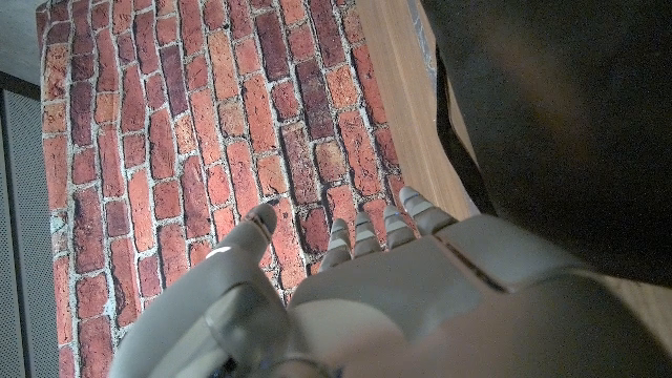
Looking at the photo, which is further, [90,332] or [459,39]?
[90,332]

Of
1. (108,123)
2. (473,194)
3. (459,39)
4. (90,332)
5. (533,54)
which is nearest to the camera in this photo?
(533,54)

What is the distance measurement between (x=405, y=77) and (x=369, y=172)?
0.680ft

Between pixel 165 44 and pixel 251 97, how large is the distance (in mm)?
307

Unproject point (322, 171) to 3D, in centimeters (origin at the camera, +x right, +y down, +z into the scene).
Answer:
(-1.8, -4.8, 51.7)

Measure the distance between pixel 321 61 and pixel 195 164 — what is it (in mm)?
380

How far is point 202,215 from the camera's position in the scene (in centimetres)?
55.2

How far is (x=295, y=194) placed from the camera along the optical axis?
0.515 meters

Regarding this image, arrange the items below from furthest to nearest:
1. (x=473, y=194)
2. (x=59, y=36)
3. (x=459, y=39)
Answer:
(x=59, y=36) > (x=473, y=194) > (x=459, y=39)

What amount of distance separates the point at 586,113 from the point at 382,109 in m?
0.447

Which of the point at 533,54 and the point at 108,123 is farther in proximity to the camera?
the point at 108,123

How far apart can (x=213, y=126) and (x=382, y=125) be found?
0.402 metres

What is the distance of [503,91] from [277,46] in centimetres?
57.6

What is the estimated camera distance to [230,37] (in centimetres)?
60.1

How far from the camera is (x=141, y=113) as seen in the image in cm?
61.2

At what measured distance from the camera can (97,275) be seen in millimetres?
543

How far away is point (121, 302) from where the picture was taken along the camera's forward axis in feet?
1.767

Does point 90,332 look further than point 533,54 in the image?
Yes

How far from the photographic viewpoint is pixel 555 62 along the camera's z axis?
0.099m

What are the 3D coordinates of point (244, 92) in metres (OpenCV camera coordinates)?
(-0.212, -0.229, 0.571)

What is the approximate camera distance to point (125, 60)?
0.646m

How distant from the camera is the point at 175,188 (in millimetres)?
567

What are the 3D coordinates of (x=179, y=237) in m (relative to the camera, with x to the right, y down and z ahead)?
(-0.355, 0.092, 0.546)
